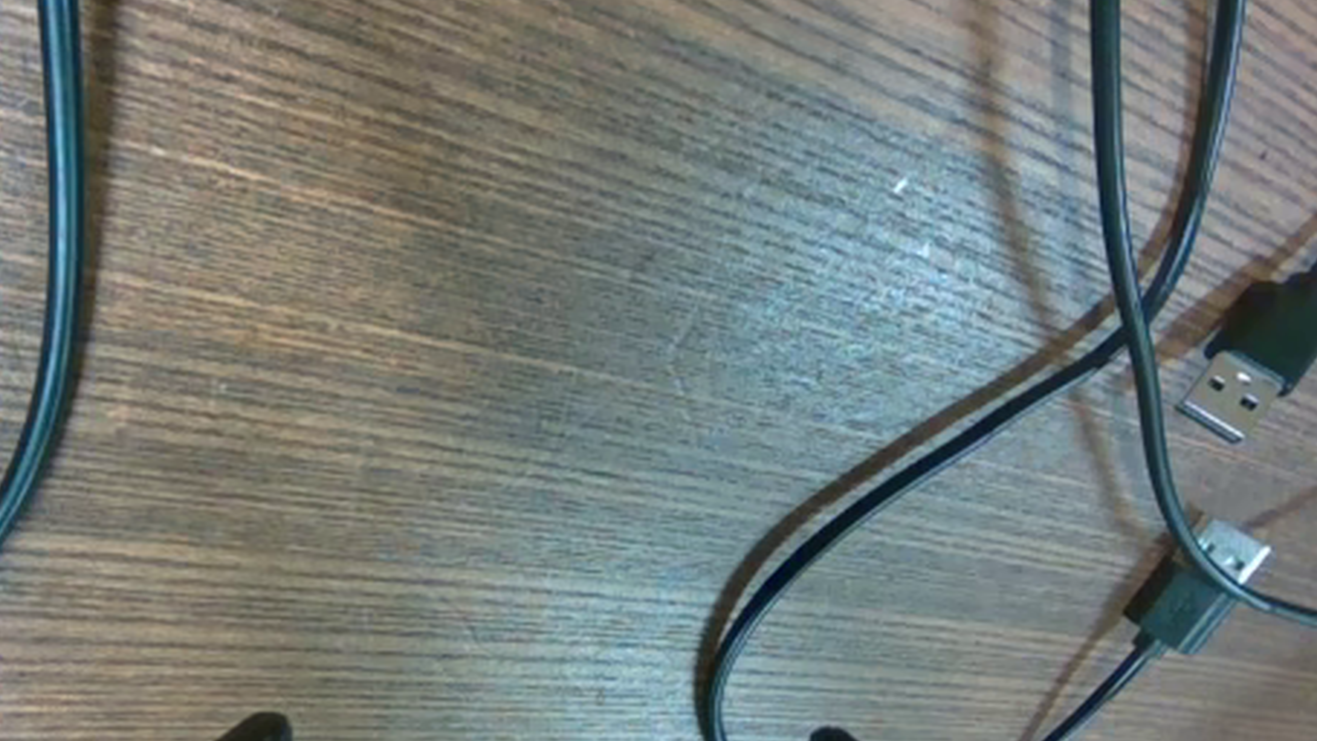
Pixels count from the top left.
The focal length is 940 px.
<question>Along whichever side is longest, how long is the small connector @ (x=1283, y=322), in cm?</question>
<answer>3.2</answer>
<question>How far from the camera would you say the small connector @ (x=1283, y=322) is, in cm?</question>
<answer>17.1</answer>
